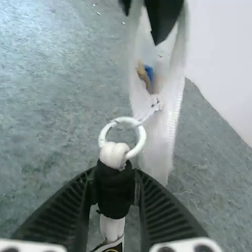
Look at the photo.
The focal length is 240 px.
Input: Estimate how far from the lens the spot at pixel (x=54, y=13) is. I need it in cm.
Output: 46.9 cm
Input: Okay, how far behind the spot at pixel (x=42, y=100) does the white wall @ (x=247, y=79) sit, in cm?
Output: 13.3 cm
Input: the camera and the spot at pixel (x=72, y=16) more than 20 cm apart? True or false?
Output: true
Input: Please give distance of the white wall @ (x=247, y=79) from the spot at pixel (x=71, y=52). I need it in cm.
Output: 33.4 cm
Input: Tell me how far into the scene the spot at pixel (x=173, y=159) sits, measured from the camera. I need it in cm.
Output: 35.2 cm
